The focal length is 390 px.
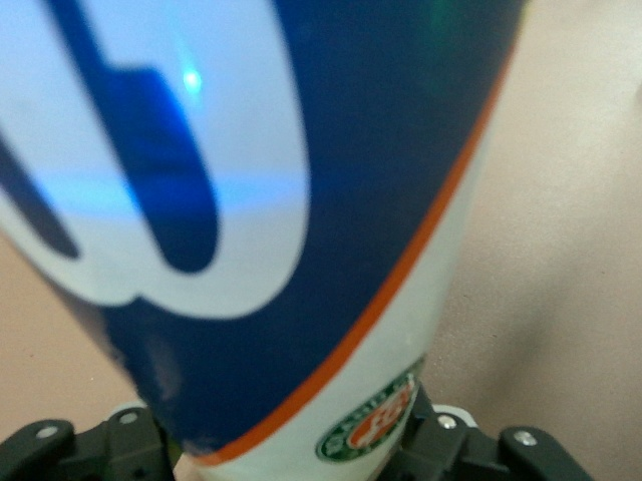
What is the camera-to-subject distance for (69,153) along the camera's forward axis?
68 millimetres

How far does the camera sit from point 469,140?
0.13 metres

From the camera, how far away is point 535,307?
23.4cm

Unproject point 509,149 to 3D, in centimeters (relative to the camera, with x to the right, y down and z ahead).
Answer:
(17.4, -8.9, 36.3)

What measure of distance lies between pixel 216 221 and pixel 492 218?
0.27 meters

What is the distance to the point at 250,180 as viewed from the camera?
0.06 m

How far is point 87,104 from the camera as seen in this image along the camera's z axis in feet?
0.21

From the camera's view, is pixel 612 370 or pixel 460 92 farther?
pixel 612 370

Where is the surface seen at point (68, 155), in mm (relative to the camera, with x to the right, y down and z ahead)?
(-45, -16, 68)

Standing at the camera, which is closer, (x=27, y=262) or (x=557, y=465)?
(x=557, y=465)

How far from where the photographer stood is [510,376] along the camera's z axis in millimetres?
203

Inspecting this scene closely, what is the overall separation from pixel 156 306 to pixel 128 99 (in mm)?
40

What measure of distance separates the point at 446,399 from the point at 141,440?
155mm

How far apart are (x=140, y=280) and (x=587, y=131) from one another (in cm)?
44.5

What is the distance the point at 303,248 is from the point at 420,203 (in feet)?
0.08

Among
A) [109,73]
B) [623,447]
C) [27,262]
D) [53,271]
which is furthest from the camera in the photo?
[27,262]

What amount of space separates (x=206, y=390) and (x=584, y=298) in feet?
0.81

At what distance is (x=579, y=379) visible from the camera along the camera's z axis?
20.1 centimetres

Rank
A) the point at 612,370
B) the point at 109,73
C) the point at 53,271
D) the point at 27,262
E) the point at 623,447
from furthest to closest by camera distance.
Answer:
the point at 27,262, the point at 612,370, the point at 623,447, the point at 53,271, the point at 109,73

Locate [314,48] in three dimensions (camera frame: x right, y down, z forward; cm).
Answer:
(-0.1, -2.4, 4.7)

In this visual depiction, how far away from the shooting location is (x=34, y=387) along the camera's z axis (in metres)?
0.20

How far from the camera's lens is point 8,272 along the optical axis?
0.26 meters
